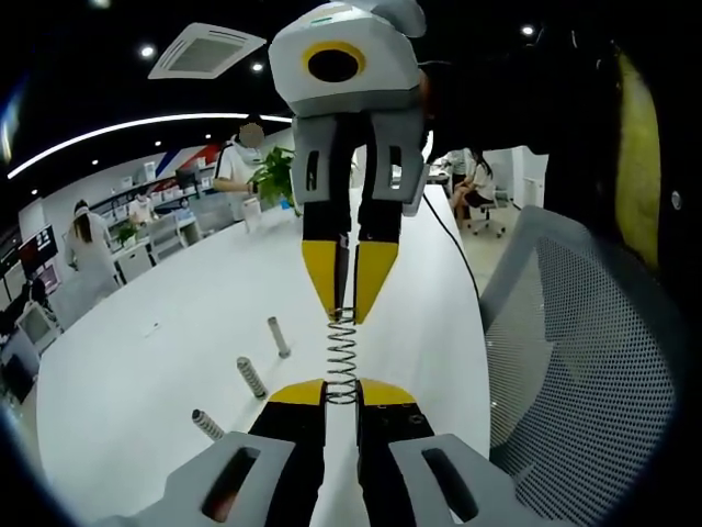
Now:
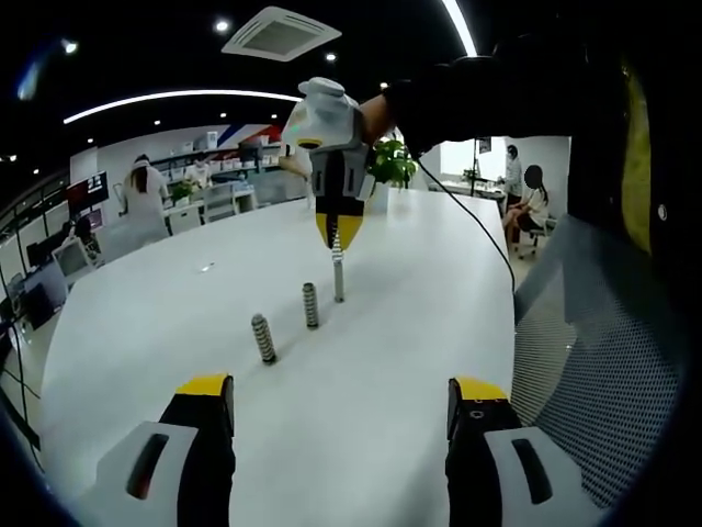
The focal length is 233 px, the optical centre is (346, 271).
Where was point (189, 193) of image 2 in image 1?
[134, 232]
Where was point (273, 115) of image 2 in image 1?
[207, 135]
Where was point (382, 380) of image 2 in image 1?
[344, 445]
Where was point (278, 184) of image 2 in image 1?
[220, 207]
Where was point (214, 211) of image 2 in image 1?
[161, 246]
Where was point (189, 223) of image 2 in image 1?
[139, 264]
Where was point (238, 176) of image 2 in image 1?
[181, 204]
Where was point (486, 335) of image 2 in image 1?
[454, 361]
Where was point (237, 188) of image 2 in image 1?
[180, 217]
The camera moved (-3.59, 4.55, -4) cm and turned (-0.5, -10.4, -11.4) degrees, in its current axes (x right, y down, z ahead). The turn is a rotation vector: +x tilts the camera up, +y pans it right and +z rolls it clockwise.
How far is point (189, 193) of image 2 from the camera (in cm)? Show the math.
In image 1: (134, 232)
Lens distortion: too large to triangulate
Estimated depth ≈ 270.7 cm
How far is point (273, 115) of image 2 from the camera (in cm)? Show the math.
In image 1: (207, 135)
Lens distortion: too large to triangulate
Estimated depth ≈ 472.3 cm
